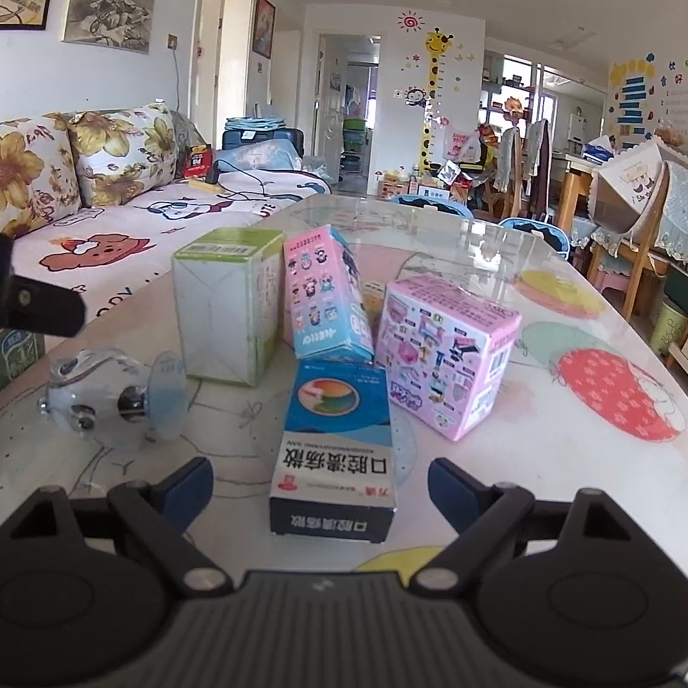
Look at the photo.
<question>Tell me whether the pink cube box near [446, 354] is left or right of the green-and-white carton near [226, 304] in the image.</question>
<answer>right</answer>
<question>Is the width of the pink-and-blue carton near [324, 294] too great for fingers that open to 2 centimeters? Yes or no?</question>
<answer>yes</answer>
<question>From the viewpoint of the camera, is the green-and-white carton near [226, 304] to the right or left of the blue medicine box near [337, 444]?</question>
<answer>left</answer>
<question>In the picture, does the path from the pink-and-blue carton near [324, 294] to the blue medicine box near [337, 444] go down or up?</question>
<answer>down</answer>
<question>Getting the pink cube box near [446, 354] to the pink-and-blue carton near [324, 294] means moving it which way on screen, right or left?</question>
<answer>left</answer>
